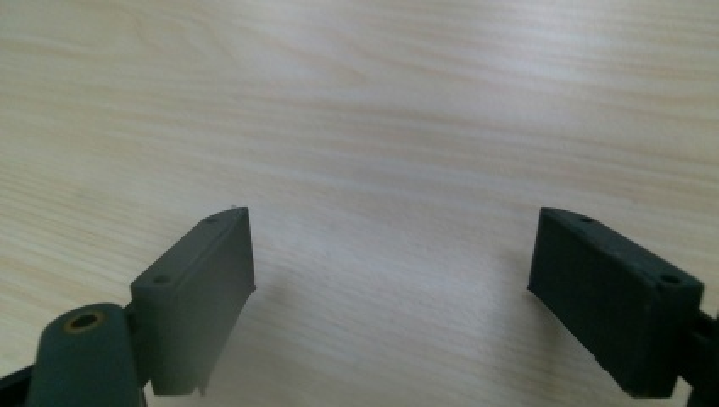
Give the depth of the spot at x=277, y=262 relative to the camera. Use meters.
About 0.127 meters.
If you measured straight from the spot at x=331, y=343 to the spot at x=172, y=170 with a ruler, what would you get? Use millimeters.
My estimate is 91 millimeters.
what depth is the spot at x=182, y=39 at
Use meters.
0.173 meters or so.
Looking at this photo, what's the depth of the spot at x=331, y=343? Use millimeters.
Roughly 115 millimeters from the viewpoint.
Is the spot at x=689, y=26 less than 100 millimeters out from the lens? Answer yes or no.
no
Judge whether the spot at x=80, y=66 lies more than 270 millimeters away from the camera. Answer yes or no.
no
